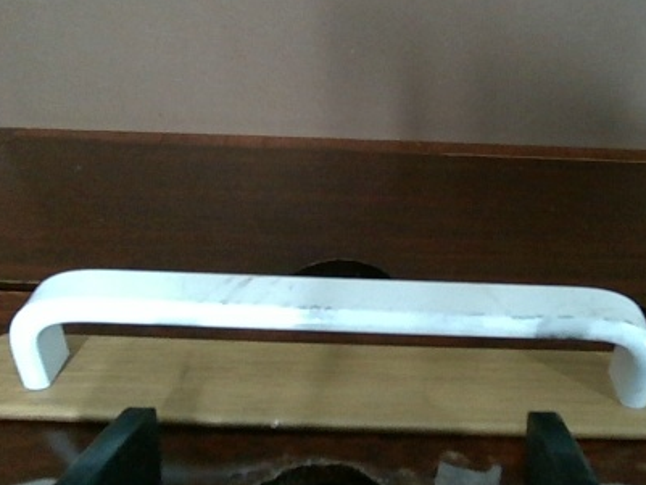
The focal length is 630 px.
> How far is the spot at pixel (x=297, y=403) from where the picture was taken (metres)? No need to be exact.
approx. 0.16 m
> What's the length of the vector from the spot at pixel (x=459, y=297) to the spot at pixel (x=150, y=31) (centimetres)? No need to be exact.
approx. 19 cm
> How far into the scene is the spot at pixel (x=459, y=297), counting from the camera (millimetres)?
approx. 149 mm
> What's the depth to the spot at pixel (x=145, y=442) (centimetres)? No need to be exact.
approx. 15 cm
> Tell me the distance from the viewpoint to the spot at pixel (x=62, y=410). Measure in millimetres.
approx. 164 mm
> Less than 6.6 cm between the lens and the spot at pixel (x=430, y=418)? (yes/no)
no
